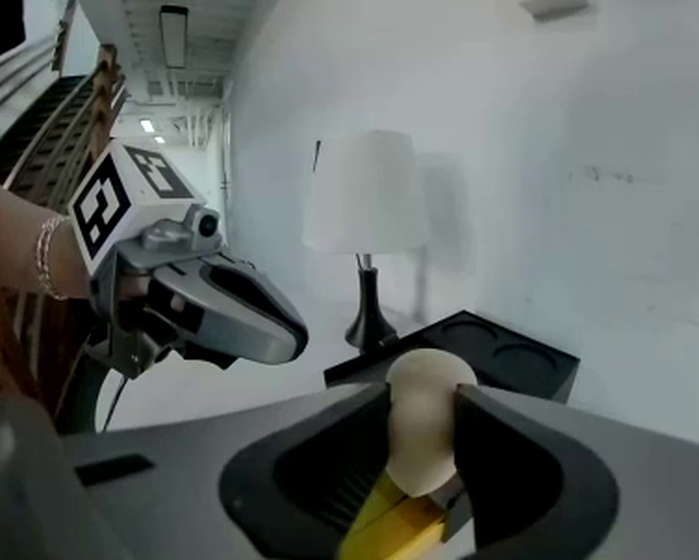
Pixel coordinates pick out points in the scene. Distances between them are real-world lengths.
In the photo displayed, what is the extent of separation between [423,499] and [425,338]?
0.678ft

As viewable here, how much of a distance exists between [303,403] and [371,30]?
802 millimetres

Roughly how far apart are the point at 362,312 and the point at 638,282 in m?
0.438

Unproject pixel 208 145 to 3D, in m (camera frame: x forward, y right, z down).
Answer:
(4.446, -2.523, -2.202)

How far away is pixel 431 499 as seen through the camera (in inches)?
9.03

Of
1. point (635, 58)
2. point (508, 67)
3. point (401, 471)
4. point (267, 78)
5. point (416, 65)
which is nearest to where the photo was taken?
point (401, 471)

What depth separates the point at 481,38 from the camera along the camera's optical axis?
308 millimetres

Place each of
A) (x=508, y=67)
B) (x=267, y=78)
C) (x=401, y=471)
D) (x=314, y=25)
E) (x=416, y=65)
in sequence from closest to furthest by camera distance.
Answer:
(x=401, y=471) → (x=508, y=67) → (x=416, y=65) → (x=314, y=25) → (x=267, y=78)

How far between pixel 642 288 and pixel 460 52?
1.504 feet

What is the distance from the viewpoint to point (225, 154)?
10.619 feet

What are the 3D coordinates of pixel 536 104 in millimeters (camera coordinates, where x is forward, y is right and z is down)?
(269, 239, -236)

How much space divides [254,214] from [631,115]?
2.092 meters

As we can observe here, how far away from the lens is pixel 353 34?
0.615 meters

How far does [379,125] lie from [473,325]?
0.488 meters

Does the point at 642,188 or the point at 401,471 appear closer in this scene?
the point at 401,471

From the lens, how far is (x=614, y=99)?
0.180 m

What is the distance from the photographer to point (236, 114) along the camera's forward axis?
2.469m

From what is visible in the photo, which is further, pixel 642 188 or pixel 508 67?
pixel 508 67

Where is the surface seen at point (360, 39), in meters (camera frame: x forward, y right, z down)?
(0.590, -0.007, -0.629)

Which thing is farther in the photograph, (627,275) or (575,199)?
(575,199)

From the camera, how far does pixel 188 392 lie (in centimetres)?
42.4

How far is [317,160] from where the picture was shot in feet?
1.352

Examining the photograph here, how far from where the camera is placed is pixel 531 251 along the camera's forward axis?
331 millimetres
